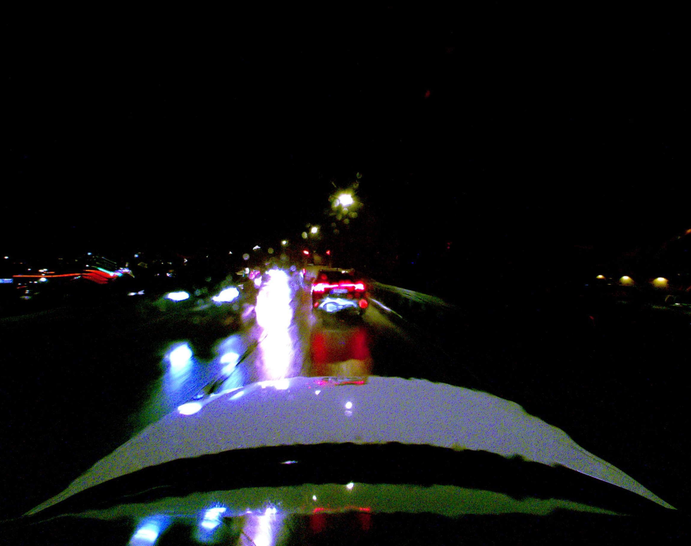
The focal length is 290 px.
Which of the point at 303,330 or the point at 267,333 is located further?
the point at 303,330

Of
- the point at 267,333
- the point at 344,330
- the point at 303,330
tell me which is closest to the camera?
the point at 267,333

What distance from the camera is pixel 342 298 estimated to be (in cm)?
835

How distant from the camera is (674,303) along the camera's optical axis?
4918 millimetres

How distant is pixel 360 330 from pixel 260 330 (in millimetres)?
2507

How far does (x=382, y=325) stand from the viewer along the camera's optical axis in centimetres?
734

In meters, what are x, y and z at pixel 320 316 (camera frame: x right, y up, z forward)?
(-0.73, -1.22, 8.34)

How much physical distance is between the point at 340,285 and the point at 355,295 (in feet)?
1.71

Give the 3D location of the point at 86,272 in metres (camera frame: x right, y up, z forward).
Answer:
(-21.87, 0.08, 24.09)

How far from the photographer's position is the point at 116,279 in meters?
12.1

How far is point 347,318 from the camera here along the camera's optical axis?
8657 mm

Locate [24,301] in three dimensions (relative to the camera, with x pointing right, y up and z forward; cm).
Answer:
(-938, -84, 834)

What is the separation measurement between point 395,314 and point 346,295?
200 cm

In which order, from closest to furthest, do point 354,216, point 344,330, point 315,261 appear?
point 344,330 → point 315,261 → point 354,216

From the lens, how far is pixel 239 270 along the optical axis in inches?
411

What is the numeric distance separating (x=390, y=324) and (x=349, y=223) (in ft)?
106

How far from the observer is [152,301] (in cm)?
954

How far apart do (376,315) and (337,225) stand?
116ft

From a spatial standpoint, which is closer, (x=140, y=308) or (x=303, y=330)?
(x=303, y=330)

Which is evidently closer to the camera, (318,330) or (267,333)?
(267,333)

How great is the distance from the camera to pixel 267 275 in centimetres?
2257

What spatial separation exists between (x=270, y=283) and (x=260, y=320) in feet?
46.1

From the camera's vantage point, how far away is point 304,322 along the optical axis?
812 cm
